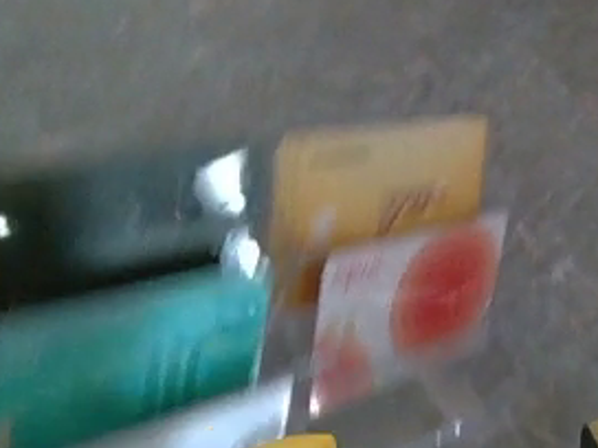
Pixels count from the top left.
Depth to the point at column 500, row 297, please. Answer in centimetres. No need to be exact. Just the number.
42
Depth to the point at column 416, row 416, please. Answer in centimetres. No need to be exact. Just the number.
36
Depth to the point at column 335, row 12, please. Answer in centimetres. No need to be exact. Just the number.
53
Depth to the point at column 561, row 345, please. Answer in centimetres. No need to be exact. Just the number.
42
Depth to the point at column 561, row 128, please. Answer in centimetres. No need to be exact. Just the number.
55
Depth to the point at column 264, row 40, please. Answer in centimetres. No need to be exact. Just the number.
48
